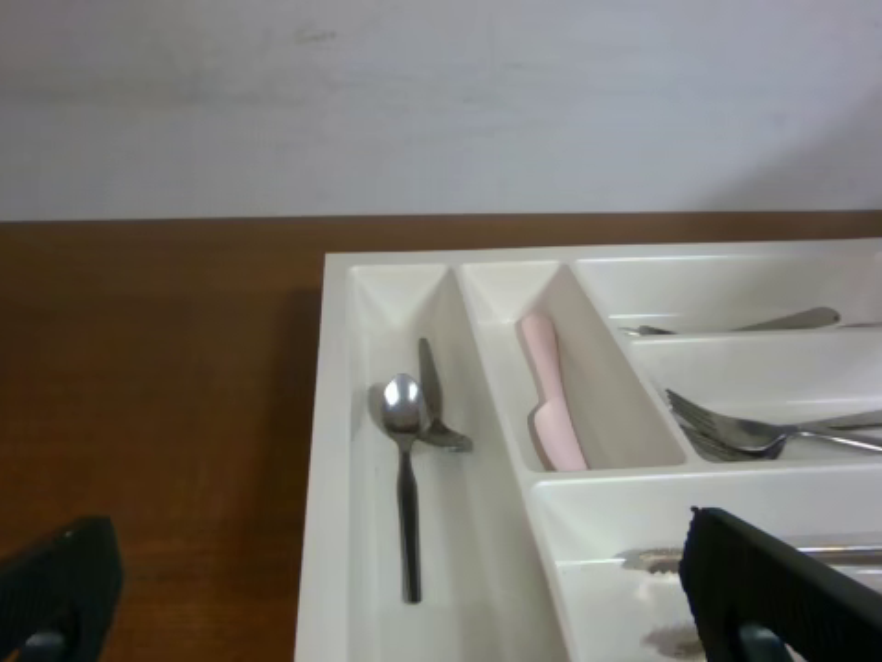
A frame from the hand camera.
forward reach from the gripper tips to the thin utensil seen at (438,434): 0.209 metres
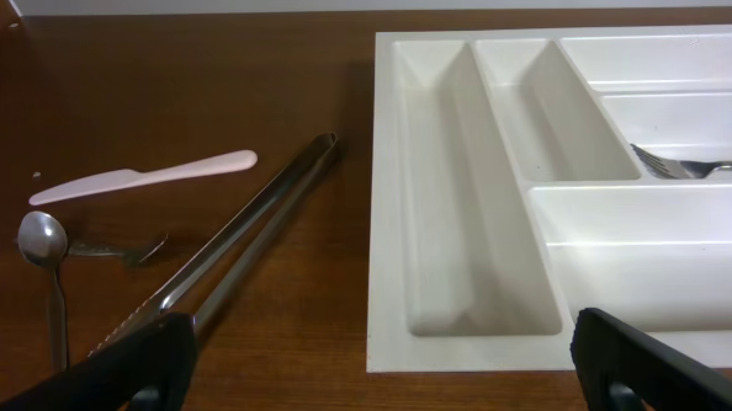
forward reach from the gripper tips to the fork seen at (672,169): 0.229 metres
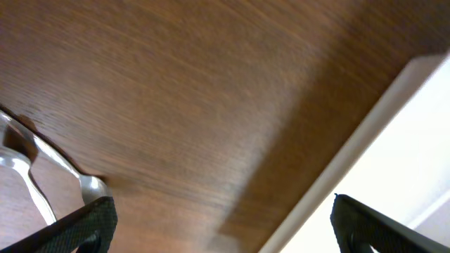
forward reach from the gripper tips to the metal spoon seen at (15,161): 0.081 metres
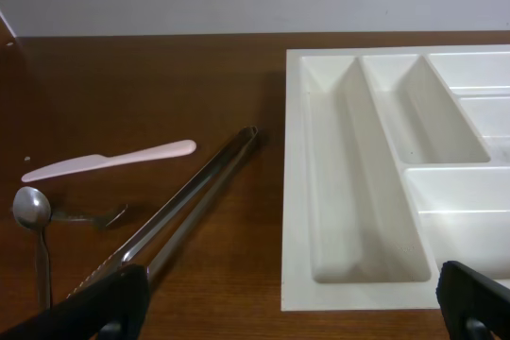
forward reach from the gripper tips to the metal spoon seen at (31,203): 0.155 metres
